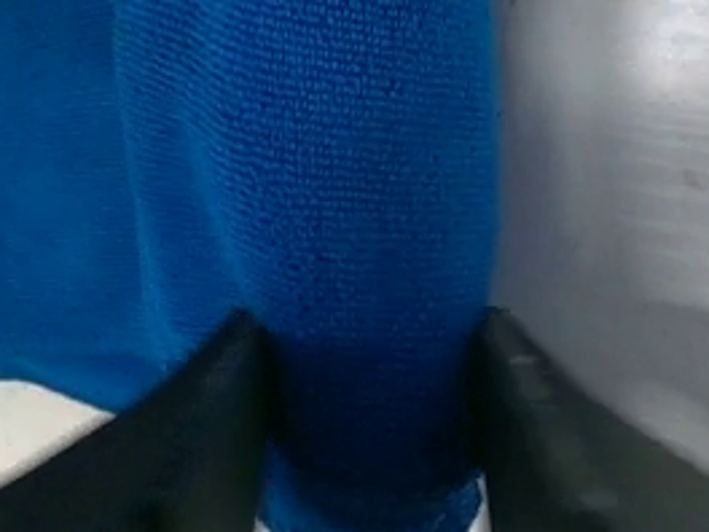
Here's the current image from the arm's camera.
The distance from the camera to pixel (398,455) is 14.4cm.
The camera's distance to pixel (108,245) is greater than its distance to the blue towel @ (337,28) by 6.2cm.
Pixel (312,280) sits 13.5cm from the camera.
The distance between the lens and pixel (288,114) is 13.0cm.
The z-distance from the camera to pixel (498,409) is 12.4cm.
